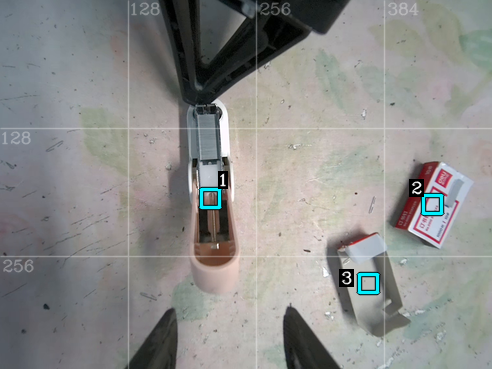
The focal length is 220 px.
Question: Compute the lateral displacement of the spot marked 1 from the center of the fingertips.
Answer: 0.9 cm to the left

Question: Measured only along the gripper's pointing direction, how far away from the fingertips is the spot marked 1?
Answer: 4.8 cm

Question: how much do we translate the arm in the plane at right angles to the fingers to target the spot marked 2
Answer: 14.7 cm to the right, 0.9 cm up

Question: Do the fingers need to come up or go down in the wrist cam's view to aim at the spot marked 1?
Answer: up

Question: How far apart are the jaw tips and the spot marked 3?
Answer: 13.4 cm

